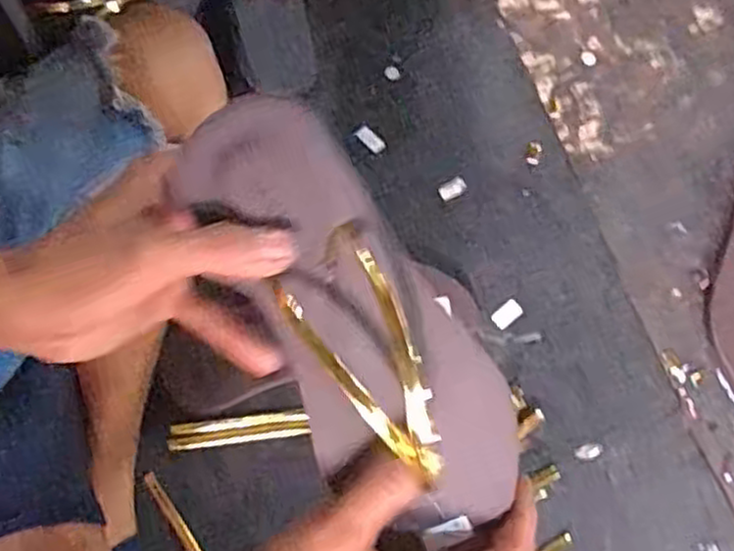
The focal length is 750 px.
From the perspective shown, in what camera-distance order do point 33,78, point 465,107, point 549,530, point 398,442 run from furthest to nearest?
point 465,107, point 549,530, point 33,78, point 398,442

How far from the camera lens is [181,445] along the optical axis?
57.2 centimetres

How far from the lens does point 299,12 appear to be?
0.649m

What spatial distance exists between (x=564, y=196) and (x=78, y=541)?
18.42 inches

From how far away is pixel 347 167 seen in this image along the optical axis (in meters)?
0.338

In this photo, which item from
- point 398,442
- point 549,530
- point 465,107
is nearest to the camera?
point 398,442

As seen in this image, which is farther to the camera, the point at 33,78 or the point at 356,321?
the point at 33,78

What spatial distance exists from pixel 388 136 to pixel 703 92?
28.8cm

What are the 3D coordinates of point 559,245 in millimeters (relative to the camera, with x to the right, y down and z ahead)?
(159, -25, 644)

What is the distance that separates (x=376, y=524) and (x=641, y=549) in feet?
1.060

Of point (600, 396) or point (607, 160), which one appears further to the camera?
point (607, 160)

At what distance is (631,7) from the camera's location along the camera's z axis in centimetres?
72.4

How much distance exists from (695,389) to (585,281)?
11.8 cm

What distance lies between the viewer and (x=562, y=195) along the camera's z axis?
660 mm

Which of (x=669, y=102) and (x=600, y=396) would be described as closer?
(x=600, y=396)

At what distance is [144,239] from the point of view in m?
0.320

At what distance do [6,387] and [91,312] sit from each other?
213 millimetres

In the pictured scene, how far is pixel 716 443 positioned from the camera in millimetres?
609

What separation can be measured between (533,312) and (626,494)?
0.504 feet

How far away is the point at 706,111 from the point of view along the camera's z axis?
69.7cm

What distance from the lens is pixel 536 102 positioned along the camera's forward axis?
686 mm

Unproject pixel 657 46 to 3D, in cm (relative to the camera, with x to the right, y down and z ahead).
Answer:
(26.3, -21.0, 71.6)

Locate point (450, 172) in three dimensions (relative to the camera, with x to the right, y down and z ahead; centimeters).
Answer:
(7.0, -8.9, 65.4)
